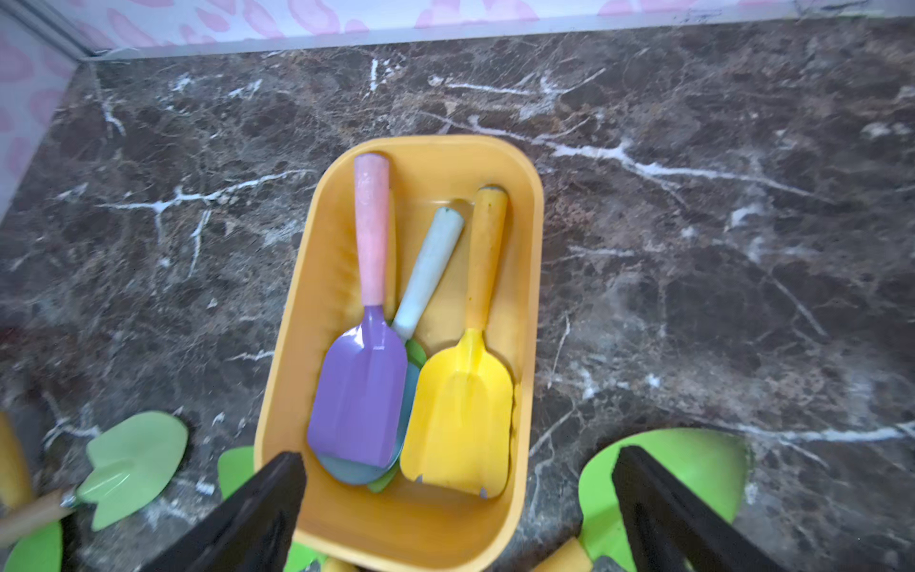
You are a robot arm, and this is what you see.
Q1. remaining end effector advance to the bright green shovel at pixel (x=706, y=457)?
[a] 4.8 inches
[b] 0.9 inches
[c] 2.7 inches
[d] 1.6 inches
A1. c

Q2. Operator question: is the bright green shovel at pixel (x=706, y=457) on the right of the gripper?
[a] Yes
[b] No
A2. a

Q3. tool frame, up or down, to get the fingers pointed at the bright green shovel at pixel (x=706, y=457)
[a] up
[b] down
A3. b

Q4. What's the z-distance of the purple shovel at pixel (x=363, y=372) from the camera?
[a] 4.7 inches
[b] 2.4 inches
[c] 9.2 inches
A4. c

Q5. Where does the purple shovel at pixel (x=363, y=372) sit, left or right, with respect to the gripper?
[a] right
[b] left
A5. b

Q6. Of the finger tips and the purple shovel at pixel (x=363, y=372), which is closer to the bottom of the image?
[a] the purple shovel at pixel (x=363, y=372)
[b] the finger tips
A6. b

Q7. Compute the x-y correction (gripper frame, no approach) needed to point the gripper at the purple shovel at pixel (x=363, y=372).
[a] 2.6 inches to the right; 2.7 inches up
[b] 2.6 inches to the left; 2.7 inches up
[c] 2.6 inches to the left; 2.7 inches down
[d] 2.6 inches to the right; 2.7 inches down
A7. c

